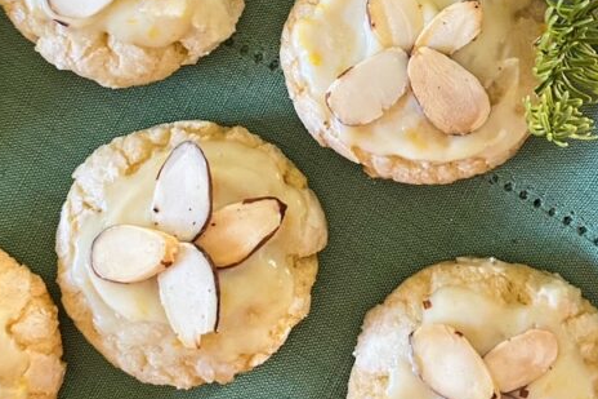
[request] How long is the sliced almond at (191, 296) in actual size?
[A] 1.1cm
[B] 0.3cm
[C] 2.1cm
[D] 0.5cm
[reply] C
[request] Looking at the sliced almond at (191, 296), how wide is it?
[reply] 1.2cm.
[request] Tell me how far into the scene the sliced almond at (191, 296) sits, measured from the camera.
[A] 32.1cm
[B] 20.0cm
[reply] A
